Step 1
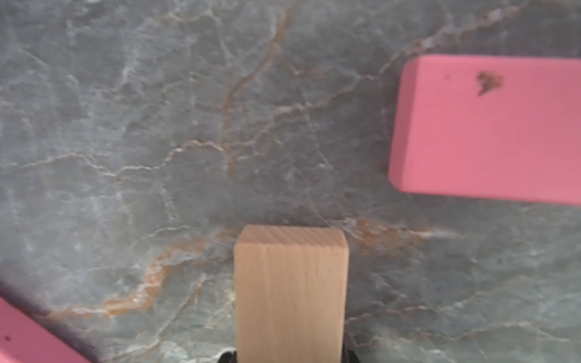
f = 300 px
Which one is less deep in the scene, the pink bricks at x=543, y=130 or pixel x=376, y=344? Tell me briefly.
Looks like the pink bricks at x=543, y=130.
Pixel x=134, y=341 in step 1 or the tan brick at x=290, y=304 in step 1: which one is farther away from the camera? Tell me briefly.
Looks like pixel x=134, y=341 in step 1.
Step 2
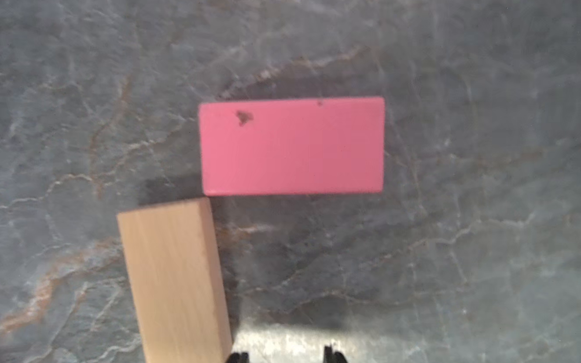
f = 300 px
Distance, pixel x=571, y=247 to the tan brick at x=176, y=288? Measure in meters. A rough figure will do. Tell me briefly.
Around 0.15 m.
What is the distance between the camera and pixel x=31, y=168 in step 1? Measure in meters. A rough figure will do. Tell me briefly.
Roughly 0.10 m.
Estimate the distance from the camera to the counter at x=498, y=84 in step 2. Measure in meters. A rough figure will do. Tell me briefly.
Somewhere near 0.11 m.
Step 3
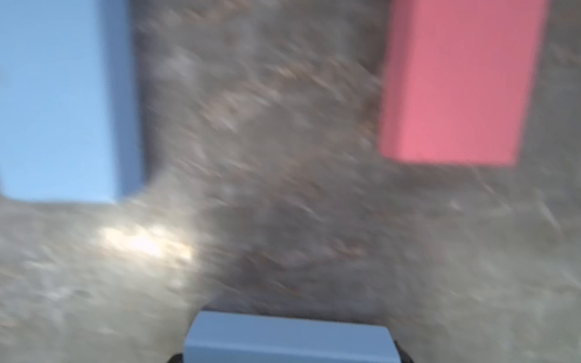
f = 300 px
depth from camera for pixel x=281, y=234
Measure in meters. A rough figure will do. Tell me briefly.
Pixel x=281, y=234 sits about 0.09 m away.
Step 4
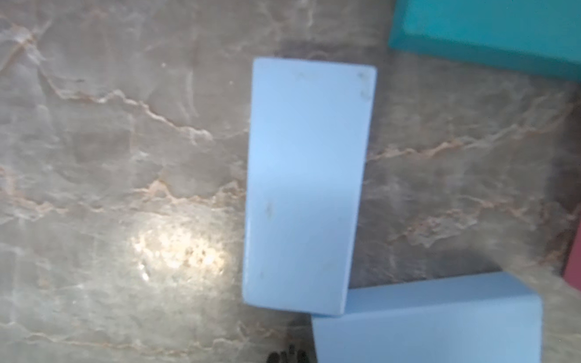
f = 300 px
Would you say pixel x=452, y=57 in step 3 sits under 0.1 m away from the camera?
Yes
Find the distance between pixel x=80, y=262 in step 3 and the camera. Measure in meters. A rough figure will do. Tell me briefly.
Roughly 0.09 m from the viewpoint.
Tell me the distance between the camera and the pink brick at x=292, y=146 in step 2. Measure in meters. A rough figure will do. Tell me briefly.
Its depth is about 0.10 m.
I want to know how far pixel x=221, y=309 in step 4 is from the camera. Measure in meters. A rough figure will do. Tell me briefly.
Close to 0.10 m.
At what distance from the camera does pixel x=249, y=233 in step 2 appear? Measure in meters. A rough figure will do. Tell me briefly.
Looks like 0.11 m.
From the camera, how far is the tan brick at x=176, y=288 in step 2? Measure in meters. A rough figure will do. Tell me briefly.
Somewhere near 0.10 m.
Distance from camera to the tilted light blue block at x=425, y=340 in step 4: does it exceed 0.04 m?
Yes
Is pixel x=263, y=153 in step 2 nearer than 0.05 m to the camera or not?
No
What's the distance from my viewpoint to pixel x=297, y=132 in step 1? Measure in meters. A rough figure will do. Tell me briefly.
The camera is 0.09 m from pixel x=297, y=132 in step 1.
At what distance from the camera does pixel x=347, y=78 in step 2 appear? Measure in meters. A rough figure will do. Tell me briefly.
Pixel x=347, y=78 in step 2 sits about 0.11 m away.
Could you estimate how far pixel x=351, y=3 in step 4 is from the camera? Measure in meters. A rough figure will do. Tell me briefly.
Looks like 0.08 m.
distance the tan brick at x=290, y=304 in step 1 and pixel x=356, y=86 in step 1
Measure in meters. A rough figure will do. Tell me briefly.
I'd say 0.06 m.
